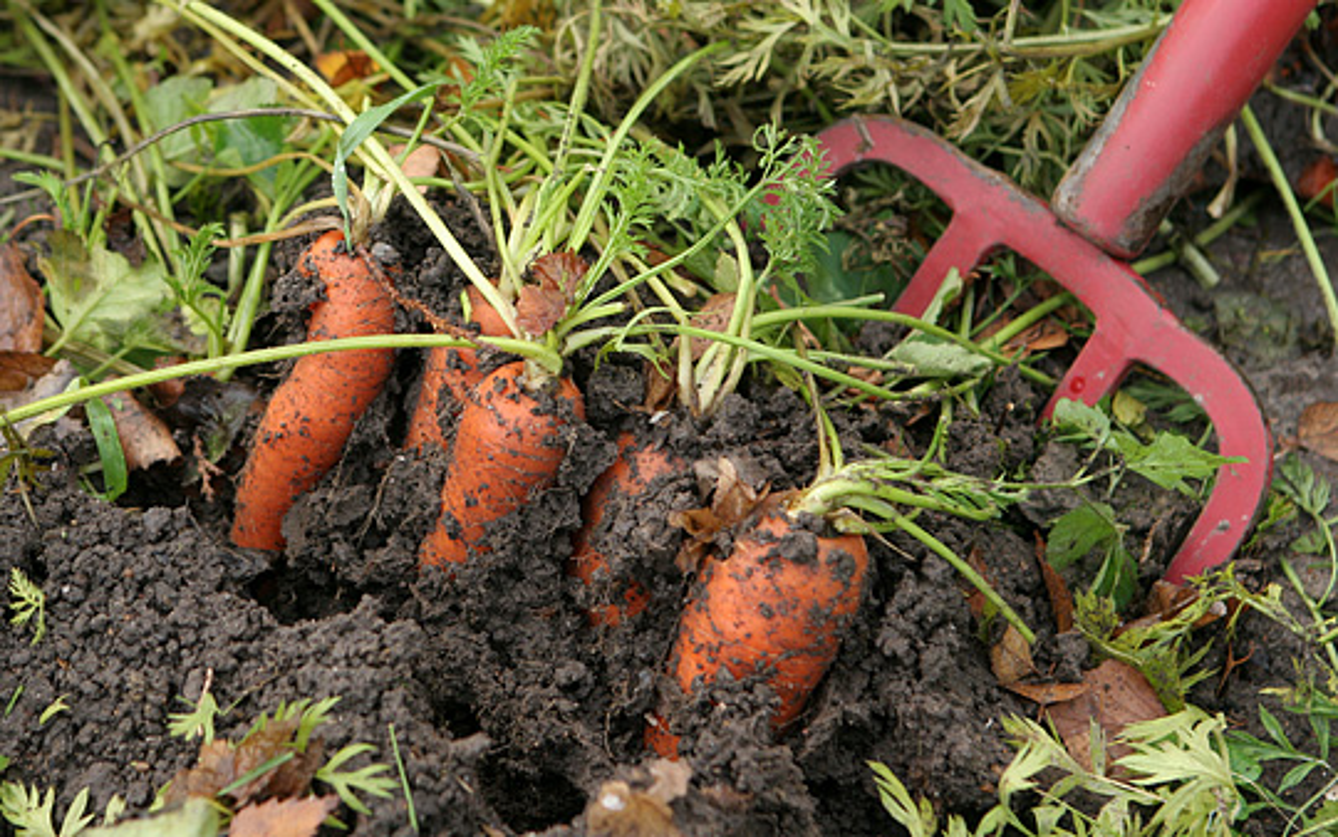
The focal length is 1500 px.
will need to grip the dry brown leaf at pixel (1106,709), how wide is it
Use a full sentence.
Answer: The real-world width of the dry brown leaf at pixel (1106,709) is close to 3.5 cm.
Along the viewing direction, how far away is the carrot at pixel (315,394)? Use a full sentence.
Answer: The carrot at pixel (315,394) lies at roughly 54.2 cm from the camera.
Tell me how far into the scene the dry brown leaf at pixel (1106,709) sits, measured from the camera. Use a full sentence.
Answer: In camera coordinates, the dry brown leaf at pixel (1106,709) has a depth of 50.9 cm.
